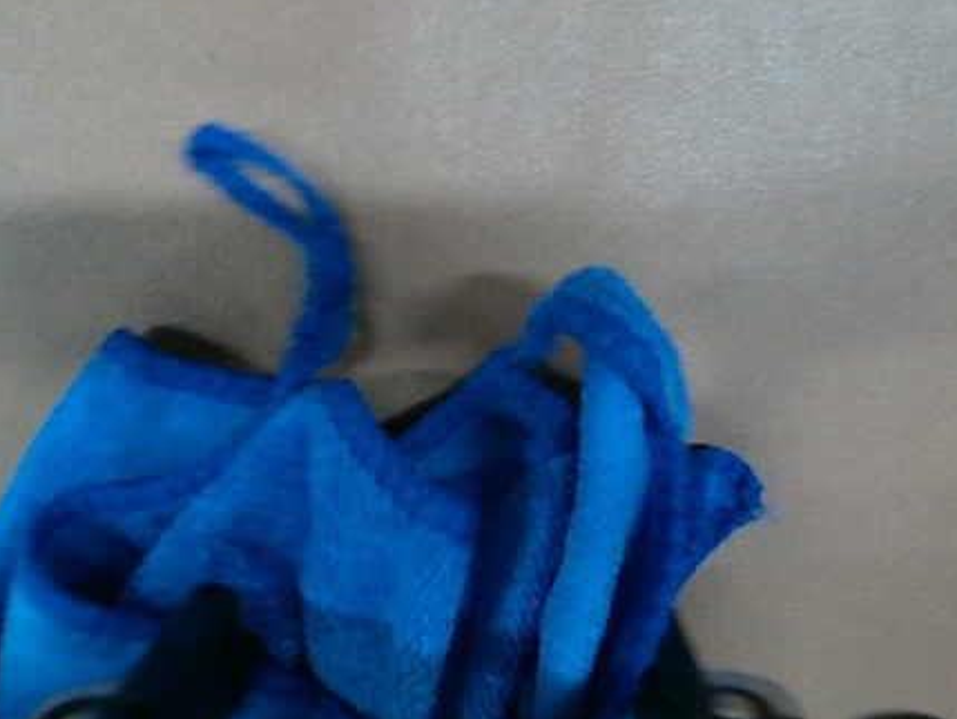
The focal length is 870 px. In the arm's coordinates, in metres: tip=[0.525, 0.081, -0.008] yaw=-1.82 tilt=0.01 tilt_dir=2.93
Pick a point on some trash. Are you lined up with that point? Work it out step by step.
Trash: at (373, 599)
Spot straight below the gripper: (430, 615)
Offset right in the image: about -0.006 m
Offset up in the image: about 0.022 m
Image right, in the arm's axes = (cos(yaw), sin(yaw)) = (cos(-1.82), sin(-1.82)) = (-0.247, -0.969)
Image up, in the arm's axes = (-sin(yaw), cos(yaw)) = (0.969, -0.247)
Move = offset right * image right + offset up * image up = -0.006 * (-0.247, -0.969) + 0.022 * (0.969, -0.247) = (0.023, 0.000) m
Target = tip + move = (0.525, 0.081) + (0.023, 0.000) = (0.548, 0.081) m
Distance to move = sqrt(0.023^2 + 0.000^2) = 0.023 m
Lined up (within 0.02 m)? 0.023 >= 0.02, so no
